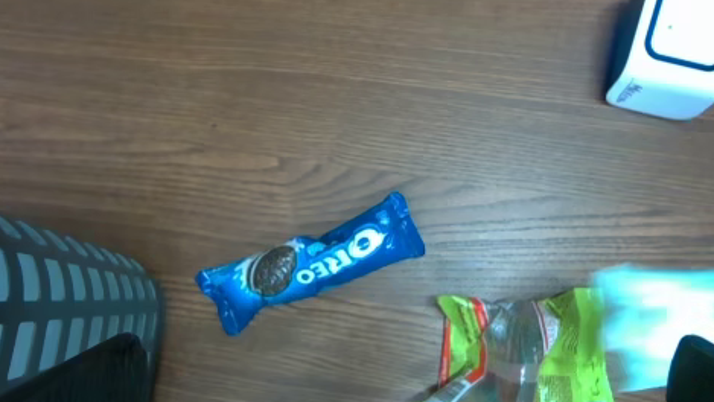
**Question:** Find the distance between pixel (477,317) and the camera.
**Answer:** ~0.431 meters

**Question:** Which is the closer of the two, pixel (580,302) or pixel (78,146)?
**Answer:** Pixel (580,302)

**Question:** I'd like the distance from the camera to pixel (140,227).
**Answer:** ~0.481 meters

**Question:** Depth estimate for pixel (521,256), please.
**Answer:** ~0.446 meters

